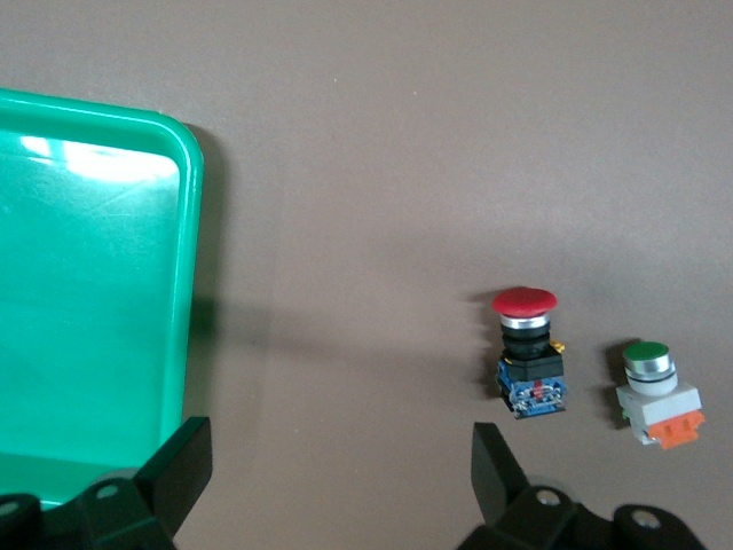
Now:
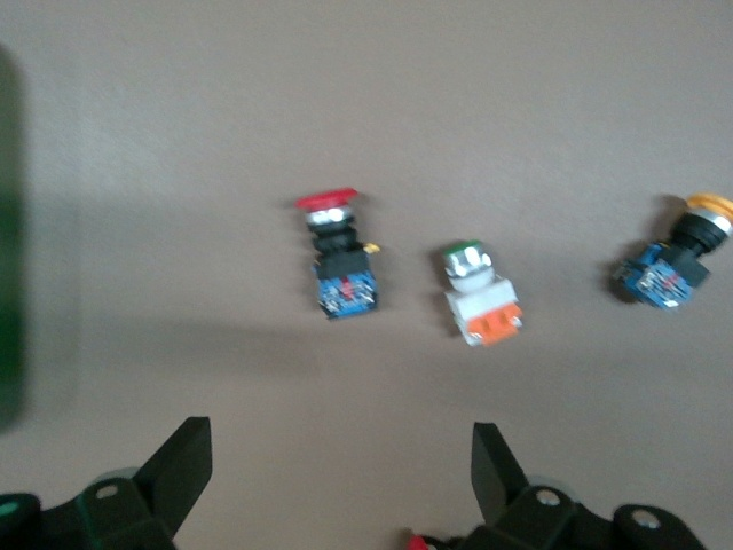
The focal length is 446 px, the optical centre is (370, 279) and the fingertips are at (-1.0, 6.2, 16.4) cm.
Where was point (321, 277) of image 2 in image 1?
[514, 378]
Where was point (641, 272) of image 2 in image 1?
out of view
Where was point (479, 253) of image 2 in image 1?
[668, 362]
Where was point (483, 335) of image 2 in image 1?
[663, 439]
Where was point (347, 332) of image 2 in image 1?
[529, 429]
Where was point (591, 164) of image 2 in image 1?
out of view
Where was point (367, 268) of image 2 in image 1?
[561, 373]
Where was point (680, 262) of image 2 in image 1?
out of view
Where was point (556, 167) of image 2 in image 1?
out of view
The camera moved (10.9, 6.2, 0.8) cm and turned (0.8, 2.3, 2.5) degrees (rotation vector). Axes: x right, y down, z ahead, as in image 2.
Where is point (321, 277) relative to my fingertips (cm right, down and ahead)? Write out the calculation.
Match in image 1: (514, 378)
Lens distortion: small
Corrected for the turn = (514, 378) rotated by (-0.8, -2.3, -2.5) degrees = (499, 377)
Shift in x = 499 − 321 = 178 px
Pixels from centre = 499 − 370 = 129 px
Depth = (focal length × move right − pixels from centre × move ahead) ÷ shift = (446 × 10.9 − 129 × 0.8) ÷ 178 = (4861.4 − 103.2) ÷ 178 = 4758.2 ÷ 178 = 26.7 cm
Right of the camera = (x − centre x) × depth ÷ focal length = (321 − 370) × 26.7 ÷ 446 = -2.9 cm
Down from the camera = (y − centre y) × depth ÷ focal length = (277 − 279) × 26.7 ÷ 446 = -0.1 cm
From the fingertips = (right, down, depth) − fingertips = (-2.9, -0.1, 26.7) − (-1.0, 6.2, 16.4) = (-1.9, -6.3, 10.3) cm
Between the fingers? no
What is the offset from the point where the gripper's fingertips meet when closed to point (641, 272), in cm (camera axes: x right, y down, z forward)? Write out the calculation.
Match in image 1: out of view, so can't triangulate
Depth by eye ≈ 28.7 cm
Right of the camera ≈ 17.7 cm
Down from the camera ≈ -0.5 cm
From the fingertips = (right, down, depth) − fingertips = (17.7, -0.5, 28.7) − (-1.0, 6.2, 16.4) = (18.7, -6.7, 12.3) cm
Between the fingers? no
